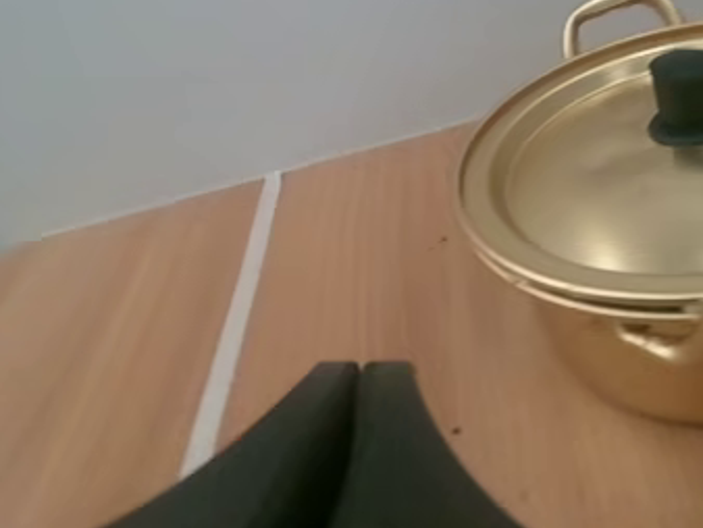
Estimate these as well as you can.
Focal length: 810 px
<question>is the lid knob seen at (687, 96) more distant from the lens than the point at (132, 88)
(Y/N)</question>
<answer>N</answer>
<question>is the point at (38, 69) more distant from the lens than the point at (620, 339)
(Y/N)</question>
<answer>Y</answer>
<question>is the point at (477, 389) more distant from the lens than the point at (689, 485)
(Y/N)</question>
<answer>Y</answer>
<question>Check whether the distance from the camera to the point at (573, 327) exceeds 10 centimeters. (Y/N)</question>
<answer>Y</answer>
<question>how far the point at (132, 88) from the lid knob seen at (687, 96)
Use cm.</question>
<answer>33.9 centimeters</answer>
<question>Estimate the camera's range to the point at (691, 520). Use cm.</question>
<answer>23.3 centimeters</answer>
